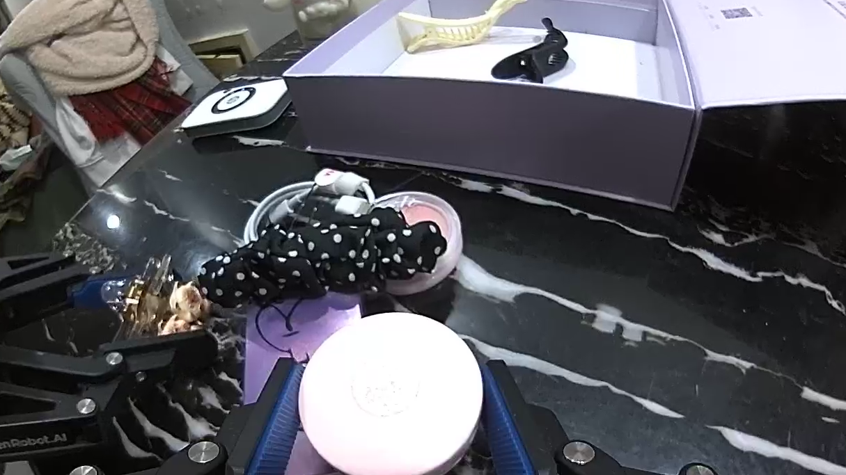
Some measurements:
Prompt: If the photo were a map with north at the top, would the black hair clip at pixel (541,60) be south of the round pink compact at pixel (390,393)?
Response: no

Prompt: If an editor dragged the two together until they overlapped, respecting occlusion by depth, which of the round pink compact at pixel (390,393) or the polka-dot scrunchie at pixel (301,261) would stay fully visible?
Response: the round pink compact

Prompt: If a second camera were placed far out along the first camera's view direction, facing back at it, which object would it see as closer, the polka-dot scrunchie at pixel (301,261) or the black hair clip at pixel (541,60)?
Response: the black hair clip

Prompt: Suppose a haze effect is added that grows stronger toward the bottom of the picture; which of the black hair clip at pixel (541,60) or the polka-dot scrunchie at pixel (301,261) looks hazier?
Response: the polka-dot scrunchie

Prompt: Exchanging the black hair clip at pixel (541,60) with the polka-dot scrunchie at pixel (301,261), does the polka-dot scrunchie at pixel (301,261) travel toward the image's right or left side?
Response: right

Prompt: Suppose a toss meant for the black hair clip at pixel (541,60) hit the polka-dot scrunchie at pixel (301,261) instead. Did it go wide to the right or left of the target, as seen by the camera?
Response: left

